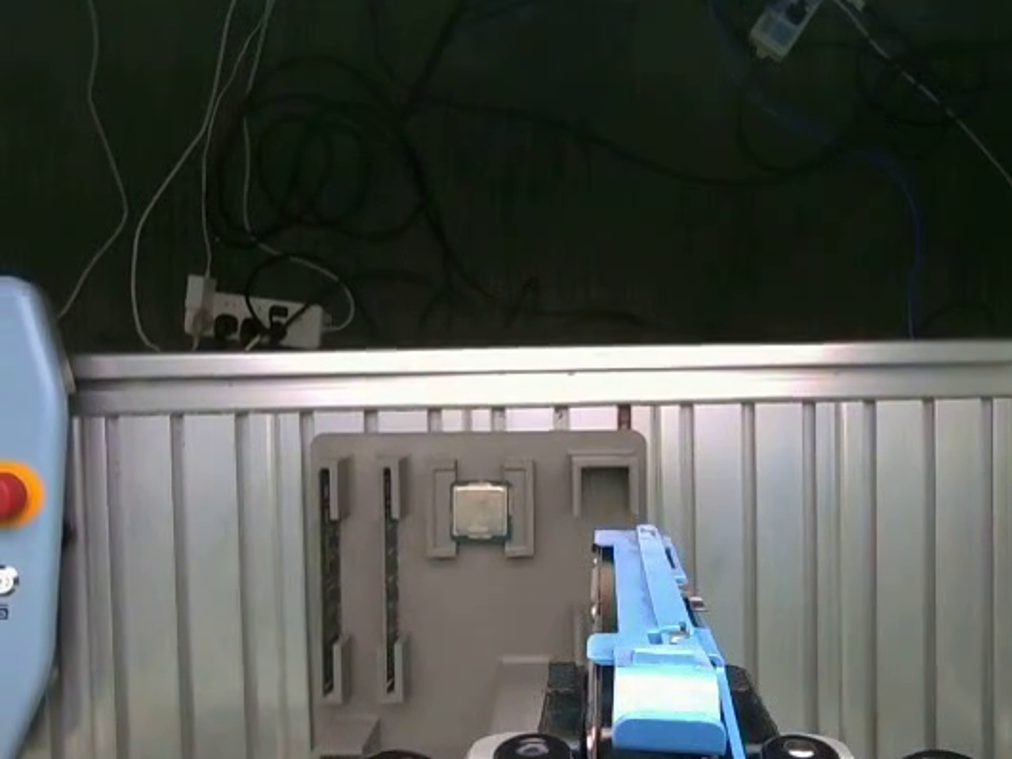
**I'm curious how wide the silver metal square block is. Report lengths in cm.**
approximately 3.4 centimeters

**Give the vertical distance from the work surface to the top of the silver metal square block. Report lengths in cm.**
approximately 2.1 centimeters

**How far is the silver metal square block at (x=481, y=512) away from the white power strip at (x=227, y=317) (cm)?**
approximately 99.7 centimeters

